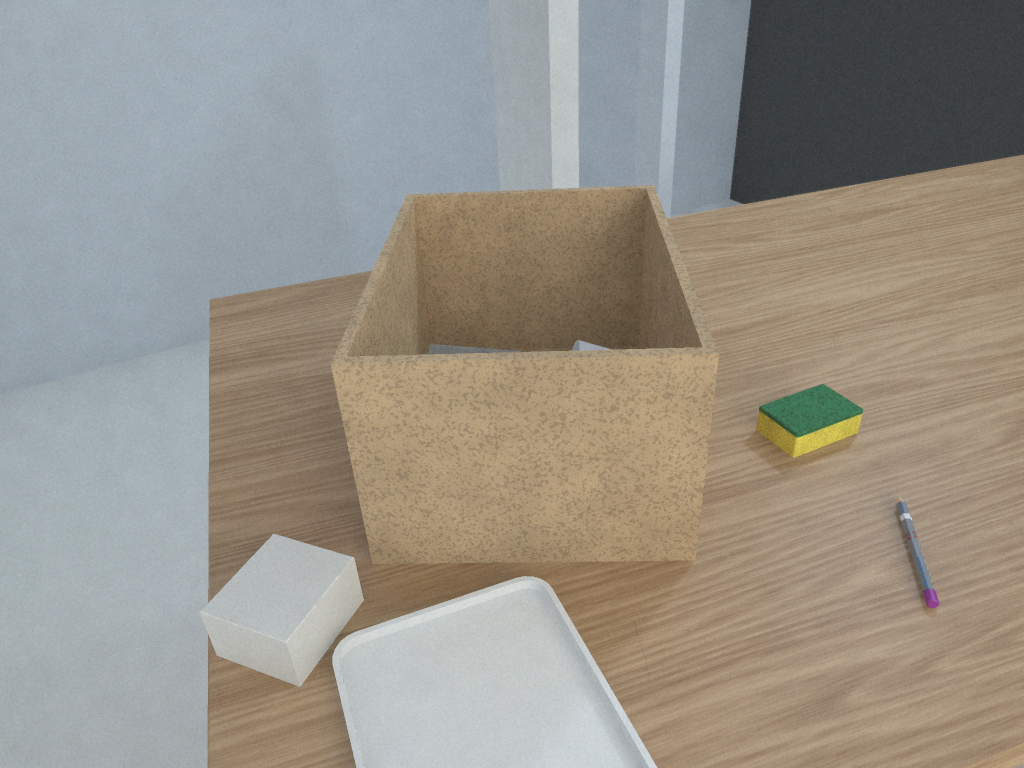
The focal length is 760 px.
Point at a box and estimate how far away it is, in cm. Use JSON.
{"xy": [284, 608], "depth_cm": 60.1}
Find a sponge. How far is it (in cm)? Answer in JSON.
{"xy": [808, 420], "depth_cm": 81.1}
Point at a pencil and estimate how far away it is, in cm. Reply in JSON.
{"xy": [917, 555], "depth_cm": 67.4}
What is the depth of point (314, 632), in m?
0.608
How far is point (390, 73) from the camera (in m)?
2.794
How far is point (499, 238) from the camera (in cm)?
94.5
